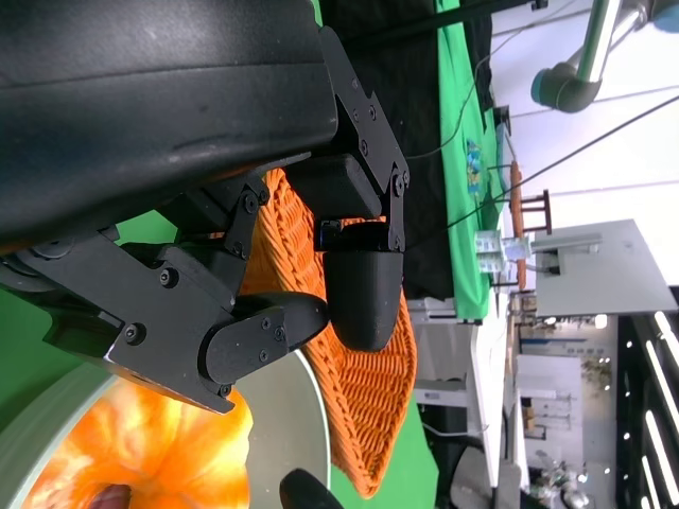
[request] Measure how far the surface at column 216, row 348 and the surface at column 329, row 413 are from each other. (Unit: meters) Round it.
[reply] 0.23 m
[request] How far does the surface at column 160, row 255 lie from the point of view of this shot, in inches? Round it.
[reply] 3 in
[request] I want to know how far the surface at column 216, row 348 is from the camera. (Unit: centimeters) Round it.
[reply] 9 cm
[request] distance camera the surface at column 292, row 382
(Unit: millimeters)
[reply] 258 mm
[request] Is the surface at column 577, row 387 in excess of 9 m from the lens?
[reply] No
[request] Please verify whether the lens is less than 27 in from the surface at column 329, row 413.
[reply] Yes
